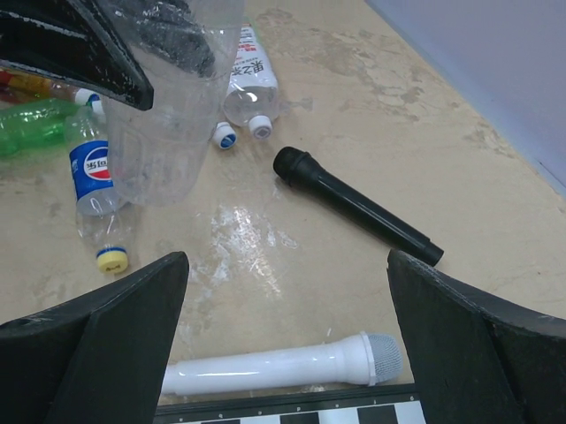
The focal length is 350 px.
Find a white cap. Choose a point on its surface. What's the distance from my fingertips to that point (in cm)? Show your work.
Where the fingertips would meet: at (286, 259), depth ≈ 14.9 cm
White cap: at (260, 125), depth ≈ 45.5 cm
Forward = object depth - fingertip depth = 45.5 - 14.9 = 30.6 cm
Right of the fingertips ≈ -3.7 cm
Down from the fingertips ≈ -13.8 cm
Distance = sqrt(forward^2 + right^2 + down^2) = sqrt(30.6^2 + (-3.7)^2 + (-13.8)^2) = 33.8 cm
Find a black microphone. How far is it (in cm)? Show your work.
Location: (297, 168)
Edge pixels: (278, 154), (434, 264)
Size in the image = sqrt((434 - 278)^2 + (264 - 154)^2) = 191 px
True size ≈ 22.9 cm
Distance = focal length * true size / size in the image = 350 * 22.9 / 191 = 42.0 cm
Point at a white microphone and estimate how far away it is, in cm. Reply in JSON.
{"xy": [364, 358], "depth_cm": 31.6}
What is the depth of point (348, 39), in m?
0.646
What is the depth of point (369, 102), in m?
0.557
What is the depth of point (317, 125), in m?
0.528
